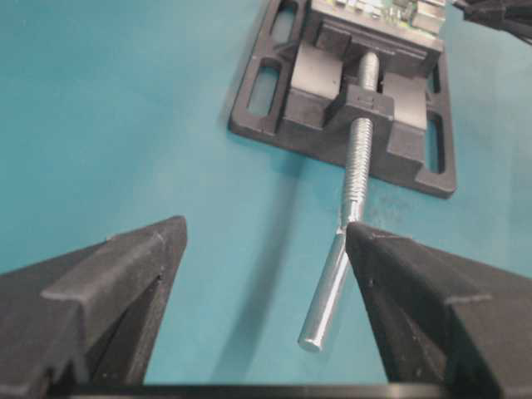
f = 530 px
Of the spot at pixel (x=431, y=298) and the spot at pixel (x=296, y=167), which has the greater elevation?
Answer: the spot at pixel (x=431, y=298)
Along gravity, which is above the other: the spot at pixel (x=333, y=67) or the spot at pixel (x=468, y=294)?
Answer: the spot at pixel (x=468, y=294)
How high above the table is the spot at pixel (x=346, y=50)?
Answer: about 3.4 centimeters
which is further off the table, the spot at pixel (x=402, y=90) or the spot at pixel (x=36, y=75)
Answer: the spot at pixel (x=402, y=90)
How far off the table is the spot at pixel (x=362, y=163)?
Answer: about 4.4 centimeters
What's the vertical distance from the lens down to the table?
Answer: about 25.0 centimeters
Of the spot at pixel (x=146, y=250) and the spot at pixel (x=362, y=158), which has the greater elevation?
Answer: the spot at pixel (x=146, y=250)
